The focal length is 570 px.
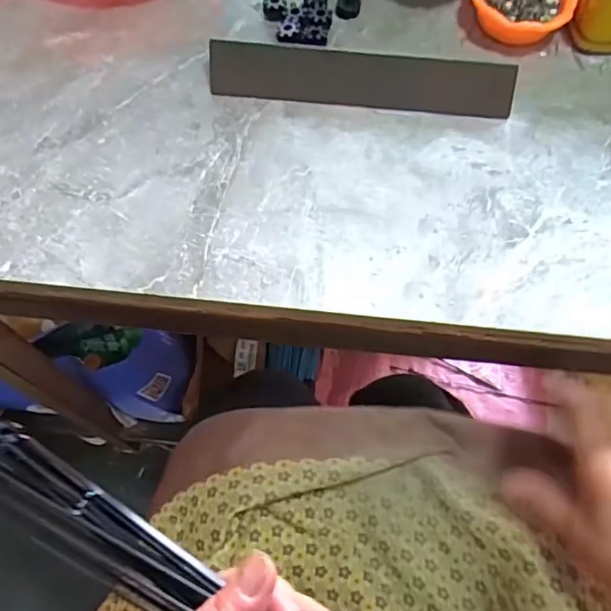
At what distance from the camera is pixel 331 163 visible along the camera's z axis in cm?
39.1

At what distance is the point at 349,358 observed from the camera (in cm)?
117.5

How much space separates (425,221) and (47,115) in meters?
0.277

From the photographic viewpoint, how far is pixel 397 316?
1.129ft

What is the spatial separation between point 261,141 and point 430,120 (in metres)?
0.125

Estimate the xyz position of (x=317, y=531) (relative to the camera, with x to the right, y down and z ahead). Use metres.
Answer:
(0.010, 0.181, 0.454)

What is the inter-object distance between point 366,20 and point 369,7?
13 millimetres

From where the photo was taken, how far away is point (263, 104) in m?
0.411

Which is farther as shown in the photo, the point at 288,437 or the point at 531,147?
the point at 288,437

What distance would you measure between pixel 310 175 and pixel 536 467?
290mm

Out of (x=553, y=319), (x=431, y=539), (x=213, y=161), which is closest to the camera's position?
(x=553, y=319)

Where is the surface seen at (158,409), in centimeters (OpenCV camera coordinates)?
(-23.5, 16.7, 90.8)

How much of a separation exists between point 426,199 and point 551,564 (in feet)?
0.882

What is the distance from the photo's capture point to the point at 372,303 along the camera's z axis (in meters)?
0.347

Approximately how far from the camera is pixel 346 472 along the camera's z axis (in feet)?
1.433

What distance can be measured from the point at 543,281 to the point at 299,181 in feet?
0.562

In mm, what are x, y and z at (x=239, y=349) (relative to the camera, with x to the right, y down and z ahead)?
(-120, 81, 1035)

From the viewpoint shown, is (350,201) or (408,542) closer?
(350,201)

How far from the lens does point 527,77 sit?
0.428 m

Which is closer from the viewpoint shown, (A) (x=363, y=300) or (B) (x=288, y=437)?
(A) (x=363, y=300)

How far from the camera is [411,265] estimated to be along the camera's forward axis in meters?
0.360

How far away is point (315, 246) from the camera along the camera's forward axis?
0.364m

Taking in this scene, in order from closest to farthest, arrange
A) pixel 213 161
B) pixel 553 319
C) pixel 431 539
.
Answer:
pixel 553 319, pixel 213 161, pixel 431 539
